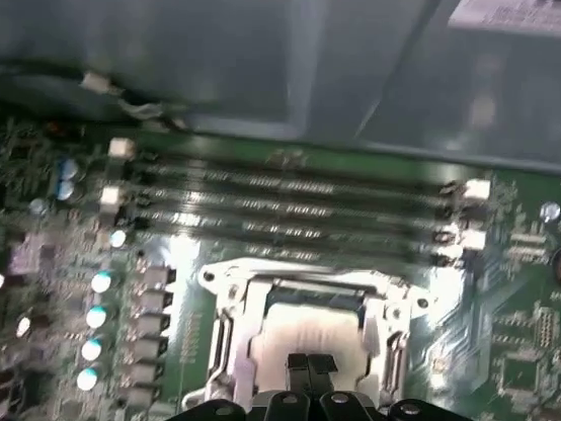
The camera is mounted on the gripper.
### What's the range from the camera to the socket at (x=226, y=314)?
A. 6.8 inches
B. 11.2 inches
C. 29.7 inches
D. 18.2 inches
A. 6.8 inches

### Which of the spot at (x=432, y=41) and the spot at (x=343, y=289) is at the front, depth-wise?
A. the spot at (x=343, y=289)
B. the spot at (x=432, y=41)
B. the spot at (x=432, y=41)

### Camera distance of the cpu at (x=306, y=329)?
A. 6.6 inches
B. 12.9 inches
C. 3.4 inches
A. 6.6 inches

